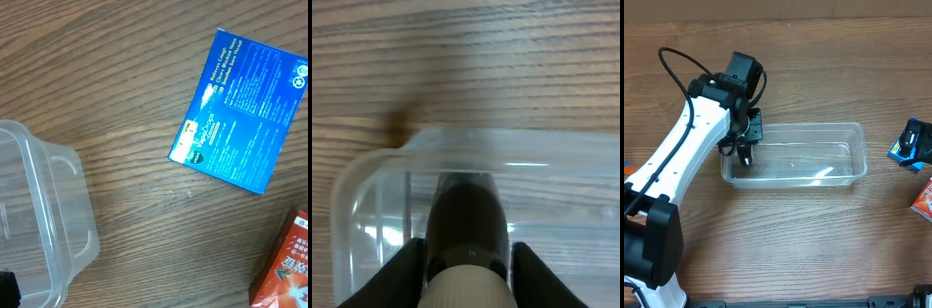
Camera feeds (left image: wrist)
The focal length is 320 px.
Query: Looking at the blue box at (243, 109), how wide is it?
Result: 7.8 cm
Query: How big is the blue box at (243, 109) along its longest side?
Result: 11.1 cm
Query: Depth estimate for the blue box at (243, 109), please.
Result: 25.1 cm
